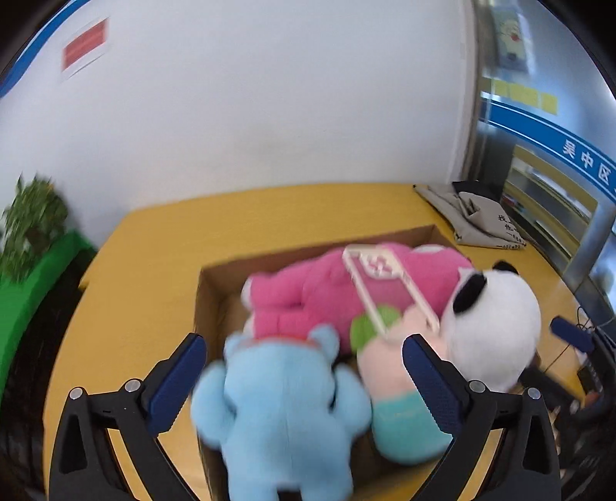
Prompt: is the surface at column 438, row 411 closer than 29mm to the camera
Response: no

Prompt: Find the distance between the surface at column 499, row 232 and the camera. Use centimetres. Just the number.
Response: 51.5

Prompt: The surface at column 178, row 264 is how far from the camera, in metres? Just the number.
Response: 0.471

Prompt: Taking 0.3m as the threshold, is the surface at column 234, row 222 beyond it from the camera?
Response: yes

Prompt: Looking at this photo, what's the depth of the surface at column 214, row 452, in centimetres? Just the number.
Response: 17.8

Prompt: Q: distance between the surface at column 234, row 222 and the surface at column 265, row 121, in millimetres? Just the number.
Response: 330

